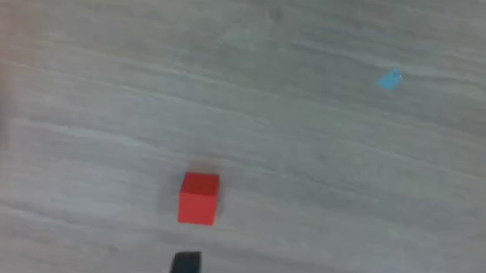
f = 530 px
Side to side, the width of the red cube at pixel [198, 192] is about 26 mm.
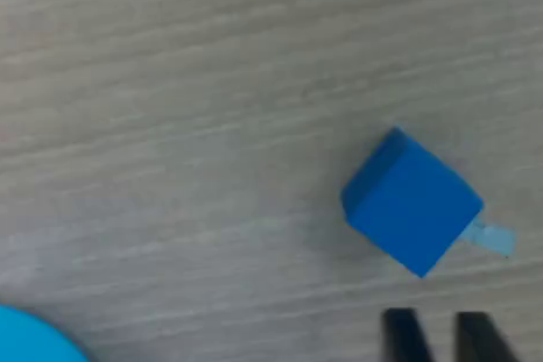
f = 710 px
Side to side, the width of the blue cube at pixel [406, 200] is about 32 mm.
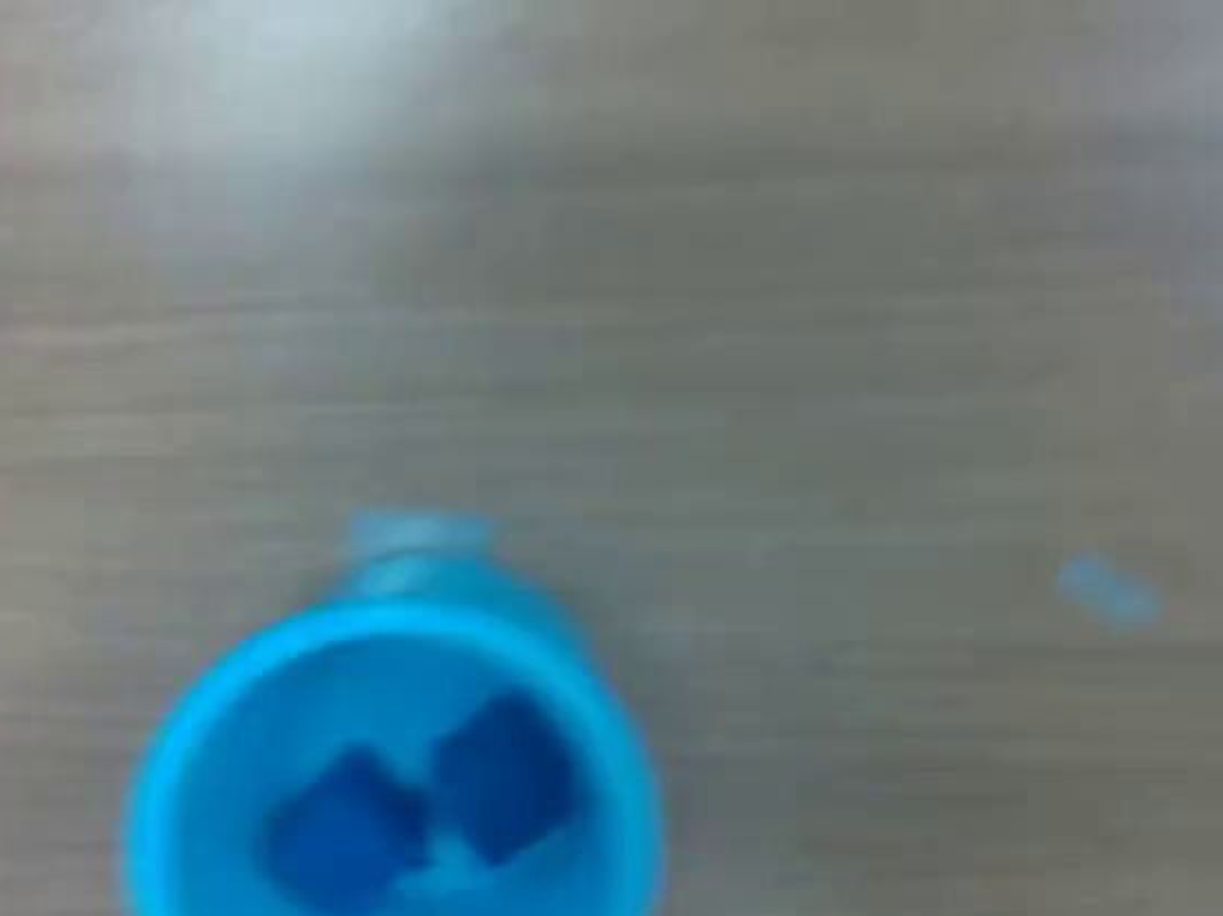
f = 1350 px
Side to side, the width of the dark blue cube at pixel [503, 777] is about 31 mm.
